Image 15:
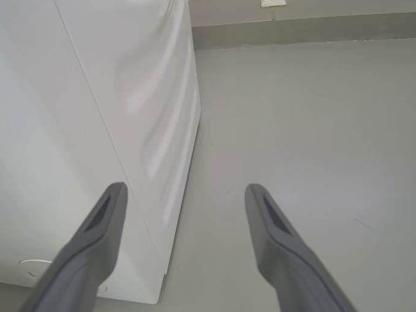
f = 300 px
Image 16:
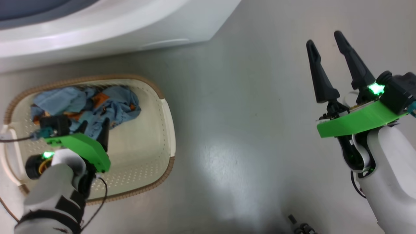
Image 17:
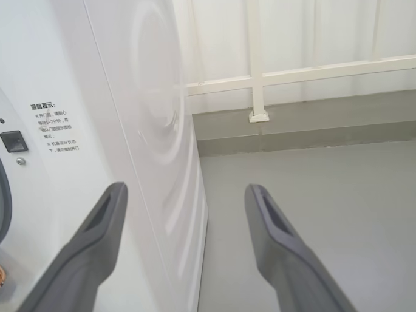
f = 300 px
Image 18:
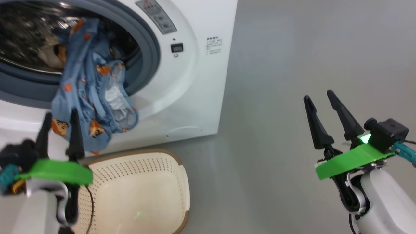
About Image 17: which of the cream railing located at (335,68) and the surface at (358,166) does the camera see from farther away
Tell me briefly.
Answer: The cream railing located at (335,68), I'd say.
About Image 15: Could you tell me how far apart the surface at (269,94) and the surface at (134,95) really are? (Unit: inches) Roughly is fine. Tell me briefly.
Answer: Around 20 in.
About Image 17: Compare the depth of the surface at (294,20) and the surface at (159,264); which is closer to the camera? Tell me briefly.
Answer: The surface at (159,264) is nearer.
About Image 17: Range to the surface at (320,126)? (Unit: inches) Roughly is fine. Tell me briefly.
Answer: Around 42 in.
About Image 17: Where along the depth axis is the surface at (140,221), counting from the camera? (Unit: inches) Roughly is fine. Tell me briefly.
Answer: 13 in, roughly.
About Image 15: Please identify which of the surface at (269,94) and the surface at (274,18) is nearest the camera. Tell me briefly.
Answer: Looks like the surface at (269,94).
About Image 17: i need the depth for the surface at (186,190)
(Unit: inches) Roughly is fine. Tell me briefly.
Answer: Looks like 23 in.
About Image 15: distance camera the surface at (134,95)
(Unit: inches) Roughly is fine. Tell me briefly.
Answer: The camera is 11 in from the surface at (134,95).
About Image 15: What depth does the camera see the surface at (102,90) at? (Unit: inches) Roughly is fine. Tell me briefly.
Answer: I'd say 9 in.
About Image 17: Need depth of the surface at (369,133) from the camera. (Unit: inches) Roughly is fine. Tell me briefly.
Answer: It's roughly 41 in from the lens.
